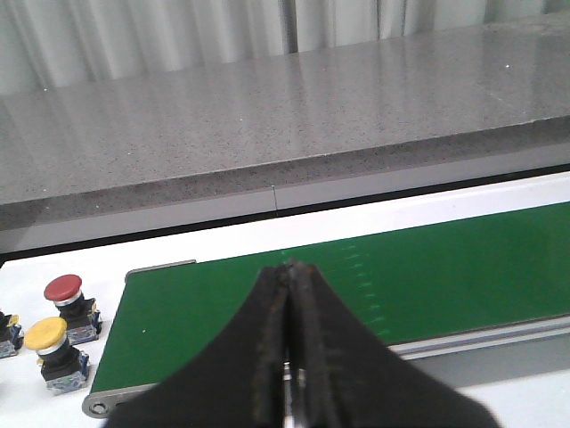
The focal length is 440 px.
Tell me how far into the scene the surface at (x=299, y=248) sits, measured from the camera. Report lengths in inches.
19.1 in
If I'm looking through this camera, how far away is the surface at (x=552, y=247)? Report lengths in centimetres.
42.8 cm
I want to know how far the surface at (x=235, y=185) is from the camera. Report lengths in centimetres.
63.3 cm
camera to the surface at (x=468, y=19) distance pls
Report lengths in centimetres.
114.5 cm
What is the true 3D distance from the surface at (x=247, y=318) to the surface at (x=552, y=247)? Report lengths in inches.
17.2 in
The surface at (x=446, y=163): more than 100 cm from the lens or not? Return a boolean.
false
